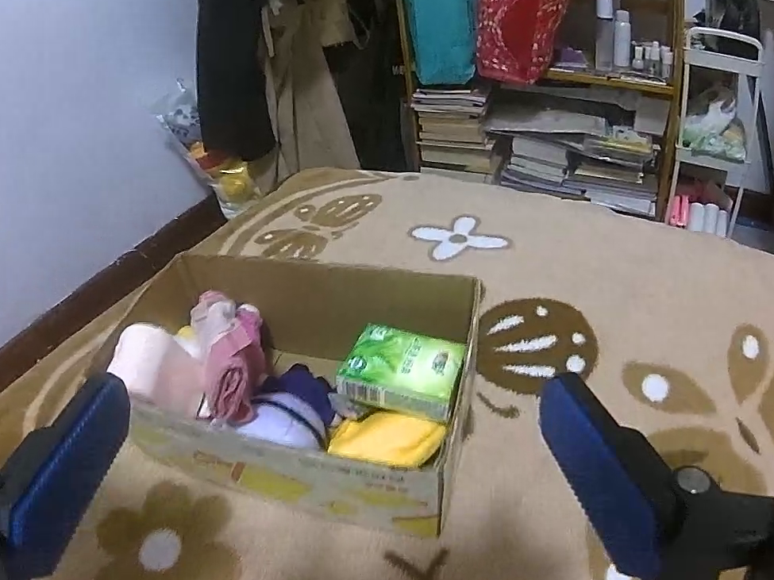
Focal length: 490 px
Question: From where this photo was taken, how far away is the beige rug at (655, 344)? [mm] Answer in JSON.
Answer: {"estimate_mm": 363}

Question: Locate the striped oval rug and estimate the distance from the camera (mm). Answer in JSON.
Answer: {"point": null, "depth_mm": null}

Question: Where in the image do you see the green tissue pack, and how far from the camera (in mm)? Answer in JSON.
Answer: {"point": [401, 360], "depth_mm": 308}

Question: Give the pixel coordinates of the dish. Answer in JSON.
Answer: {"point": null}

